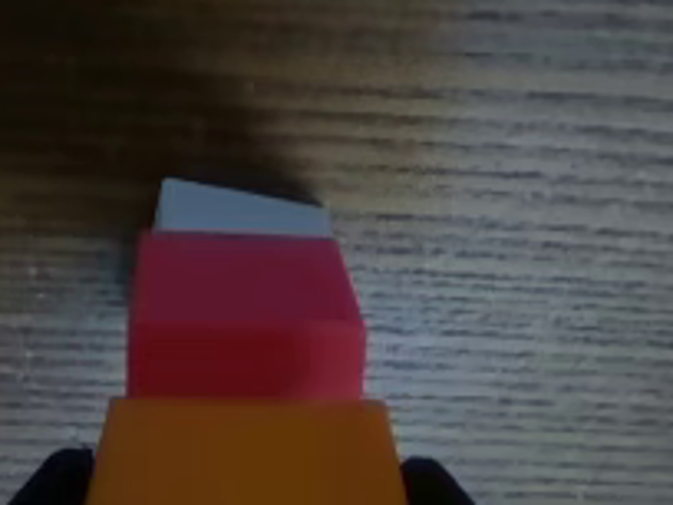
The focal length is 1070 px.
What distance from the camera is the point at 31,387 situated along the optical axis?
17.1cm

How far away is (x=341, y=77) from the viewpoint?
0.160 meters

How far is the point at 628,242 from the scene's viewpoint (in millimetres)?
176

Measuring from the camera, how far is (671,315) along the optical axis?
0.182 metres

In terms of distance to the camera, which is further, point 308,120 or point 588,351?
point 588,351

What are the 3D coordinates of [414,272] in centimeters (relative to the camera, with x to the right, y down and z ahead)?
(1.2, 0.3, 17.3)

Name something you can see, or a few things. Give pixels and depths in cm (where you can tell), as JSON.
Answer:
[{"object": "white cube", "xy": [239, 209]}, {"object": "pink cube", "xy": [249, 321], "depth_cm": 11.4}]

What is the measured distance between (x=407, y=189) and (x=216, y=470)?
0.088 m

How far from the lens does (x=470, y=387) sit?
0.182 metres

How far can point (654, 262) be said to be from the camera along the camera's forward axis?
178mm

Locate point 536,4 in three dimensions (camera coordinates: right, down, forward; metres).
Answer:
(0.030, -0.037, 0.160)

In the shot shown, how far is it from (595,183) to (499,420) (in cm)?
4.3

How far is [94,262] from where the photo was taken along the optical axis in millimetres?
165

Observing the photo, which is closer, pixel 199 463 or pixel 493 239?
pixel 199 463

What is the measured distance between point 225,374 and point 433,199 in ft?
0.215

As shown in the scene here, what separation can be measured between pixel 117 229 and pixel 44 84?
0.025 m

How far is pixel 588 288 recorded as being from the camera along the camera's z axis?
0.178 meters
